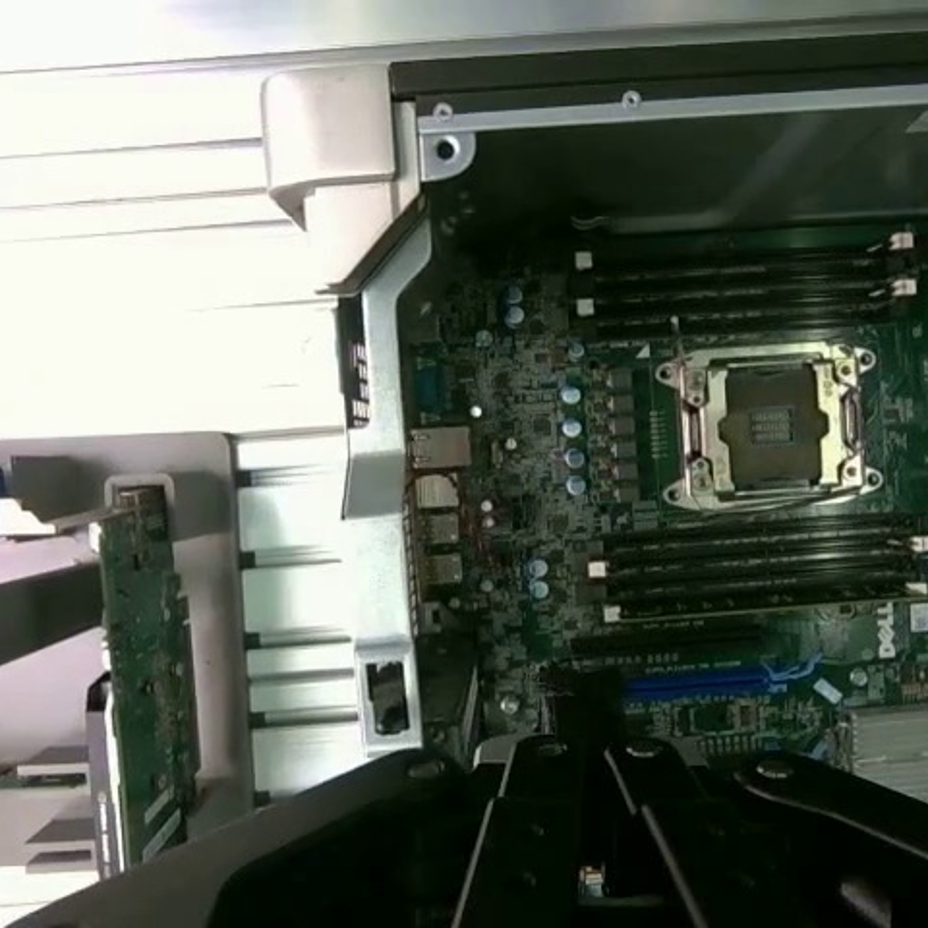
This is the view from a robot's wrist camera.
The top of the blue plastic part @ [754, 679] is 2.3 cm above the tabletop.
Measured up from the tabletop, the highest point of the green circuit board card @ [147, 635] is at 8.0 cm.
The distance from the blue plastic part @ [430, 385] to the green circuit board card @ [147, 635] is 15.7 cm.
